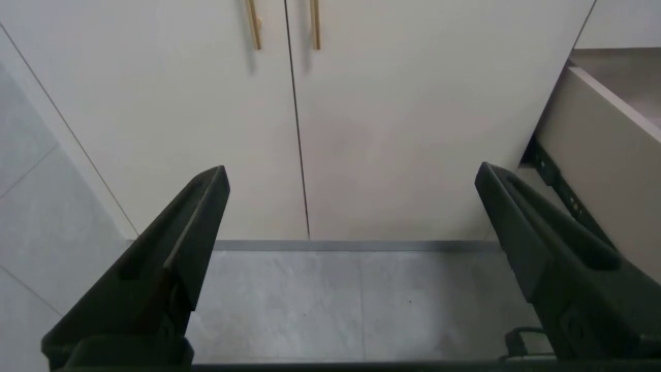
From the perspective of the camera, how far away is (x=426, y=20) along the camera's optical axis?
17.32 inches

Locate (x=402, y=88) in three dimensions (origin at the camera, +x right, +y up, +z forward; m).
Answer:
(0.112, 0.152, 0.508)

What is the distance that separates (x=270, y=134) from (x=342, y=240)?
1.029ft

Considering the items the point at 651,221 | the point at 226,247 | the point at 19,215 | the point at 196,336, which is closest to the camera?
the point at 651,221

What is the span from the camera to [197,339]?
2.326 feet

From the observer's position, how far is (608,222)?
1.433ft

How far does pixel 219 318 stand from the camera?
2.420 ft

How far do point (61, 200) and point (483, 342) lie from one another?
862 millimetres

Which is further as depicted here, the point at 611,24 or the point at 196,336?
the point at 196,336

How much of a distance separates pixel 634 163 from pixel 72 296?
901 mm

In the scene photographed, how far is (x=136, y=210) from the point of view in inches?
27.52

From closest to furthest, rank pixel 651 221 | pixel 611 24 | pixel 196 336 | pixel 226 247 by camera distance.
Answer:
pixel 651 221 → pixel 611 24 → pixel 196 336 → pixel 226 247

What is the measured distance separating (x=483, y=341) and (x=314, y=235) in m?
0.42

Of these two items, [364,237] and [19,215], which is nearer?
[19,215]

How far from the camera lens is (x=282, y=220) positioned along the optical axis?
2.351 ft

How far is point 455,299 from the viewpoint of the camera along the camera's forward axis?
0.76 meters

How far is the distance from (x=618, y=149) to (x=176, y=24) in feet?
1.94

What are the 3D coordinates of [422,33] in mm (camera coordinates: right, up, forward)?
(128, 210, 451)

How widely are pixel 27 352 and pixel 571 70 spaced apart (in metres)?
0.94

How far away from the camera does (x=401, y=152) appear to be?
59.2cm

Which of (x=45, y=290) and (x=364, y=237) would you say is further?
(x=364, y=237)

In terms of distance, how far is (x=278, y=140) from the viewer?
57.3 centimetres

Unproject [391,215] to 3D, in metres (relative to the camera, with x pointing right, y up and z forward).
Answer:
(0.133, -0.055, 0.708)
